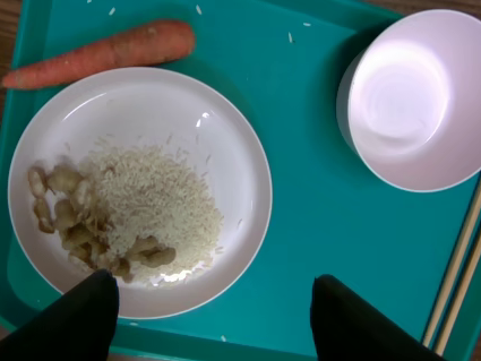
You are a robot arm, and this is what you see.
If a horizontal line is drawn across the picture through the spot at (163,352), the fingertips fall above it.
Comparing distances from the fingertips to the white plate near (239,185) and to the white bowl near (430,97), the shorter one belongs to the white plate.
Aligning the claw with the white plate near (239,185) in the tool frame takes 1.8 centimetres to the right and 6.8 centimetres down.
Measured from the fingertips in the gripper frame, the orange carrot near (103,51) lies 7.2 centimetres to the left, 3.1 centimetres up and 17.0 centimetres forward.
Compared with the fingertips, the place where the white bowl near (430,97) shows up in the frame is higher.
